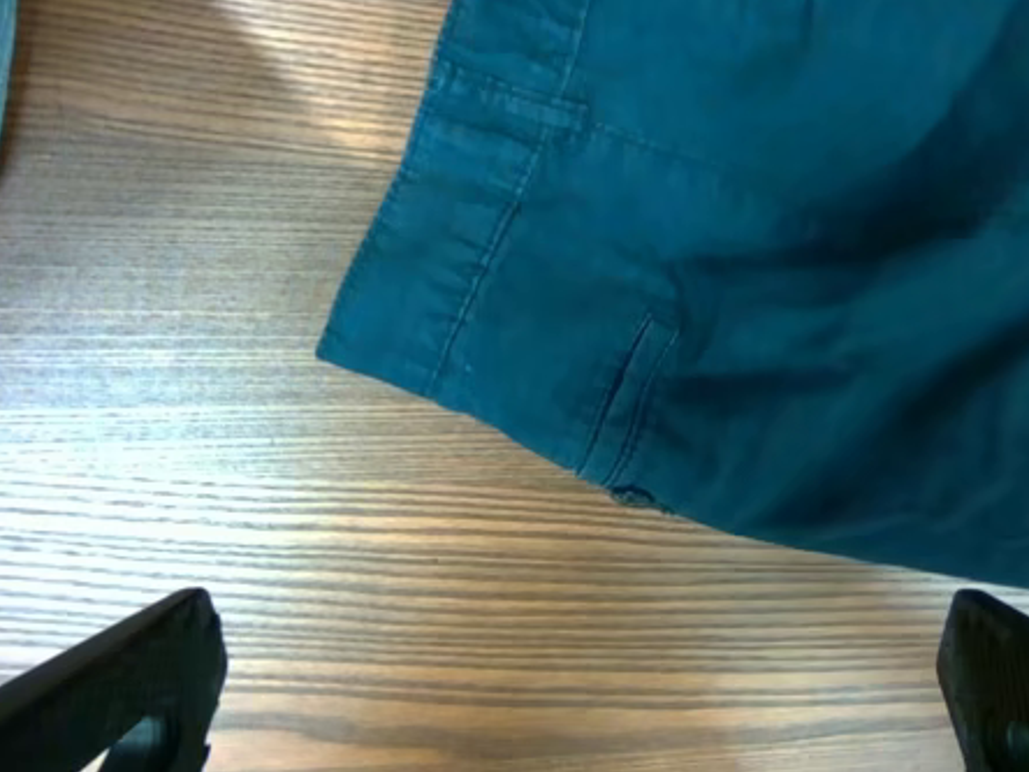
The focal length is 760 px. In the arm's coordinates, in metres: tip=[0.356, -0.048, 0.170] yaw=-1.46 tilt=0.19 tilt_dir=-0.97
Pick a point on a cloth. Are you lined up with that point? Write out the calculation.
Cloth: at (847, 242)
Spot straight below the gripper: (499, 271)
Gap right in the picture ≈ 0.133 m
Gap up in the picture ≈ 0.006 m
Picture right, in the arm's axes = (cos(yaw), sin(yaw)) = (cos(-1.46), sin(-1.46)) = (0.111, -0.994)
Picture up, in the arm's axes = (-sin(yaw), cos(yaw)) = (0.994, 0.111)
Move = gap right × picture right + gap up × picture up = 0.133 × (0.111, -0.994) + 0.006 × (0.994, 0.111) = (0.021, -0.132) m
New position = tip + move = (0.356, -0.048) + (0.021, -0.132) = (0.377, -0.180) m
Length of the move = √(0.021² + (-0.132)²) = 0.134 m
Lined up (within 0.02 m)? 0.134 ≥ 0.02, so no
